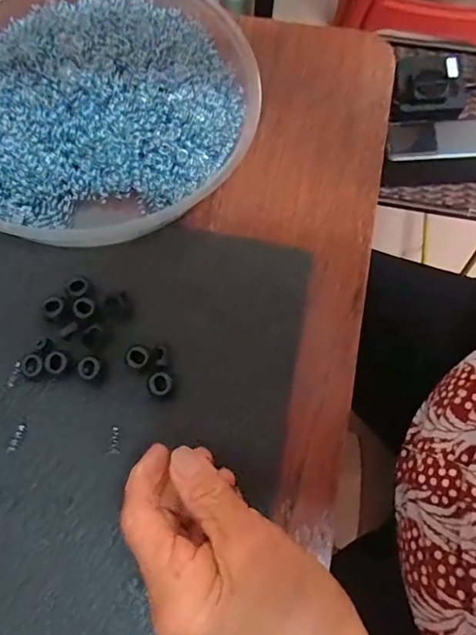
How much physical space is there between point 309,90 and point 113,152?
6.48 inches

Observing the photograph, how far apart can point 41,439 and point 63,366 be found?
0.151 ft

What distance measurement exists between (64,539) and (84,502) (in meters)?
0.022

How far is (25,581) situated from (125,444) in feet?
0.298

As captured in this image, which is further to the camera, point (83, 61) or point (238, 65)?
point (238, 65)

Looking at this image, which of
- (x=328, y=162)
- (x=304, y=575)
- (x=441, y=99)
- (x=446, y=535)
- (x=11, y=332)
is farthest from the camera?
(x=441, y=99)

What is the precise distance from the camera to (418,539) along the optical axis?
0.334 metres

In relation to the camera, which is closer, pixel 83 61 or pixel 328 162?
pixel 83 61

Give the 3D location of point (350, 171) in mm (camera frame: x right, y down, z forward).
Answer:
(82, -107, 356)

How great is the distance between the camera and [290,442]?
11.46 inches

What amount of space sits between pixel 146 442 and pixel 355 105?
0.292 meters

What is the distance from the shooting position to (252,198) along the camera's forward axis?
1.146 feet

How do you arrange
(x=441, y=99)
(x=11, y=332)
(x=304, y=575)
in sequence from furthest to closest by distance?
1. (x=441, y=99)
2. (x=11, y=332)
3. (x=304, y=575)

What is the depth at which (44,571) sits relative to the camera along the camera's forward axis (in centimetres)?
25.6

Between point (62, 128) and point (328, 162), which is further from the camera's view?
point (328, 162)

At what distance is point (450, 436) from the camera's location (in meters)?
0.340

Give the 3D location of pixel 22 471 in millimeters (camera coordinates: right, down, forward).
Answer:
(-129, 92, 273)

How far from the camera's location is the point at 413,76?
579mm

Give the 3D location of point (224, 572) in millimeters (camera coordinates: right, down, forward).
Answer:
(-6, 101, 187)

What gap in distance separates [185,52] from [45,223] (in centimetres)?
15.2

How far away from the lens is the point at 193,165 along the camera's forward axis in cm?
31.3

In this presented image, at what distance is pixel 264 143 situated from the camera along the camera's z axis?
0.361m

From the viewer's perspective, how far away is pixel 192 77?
1.051ft
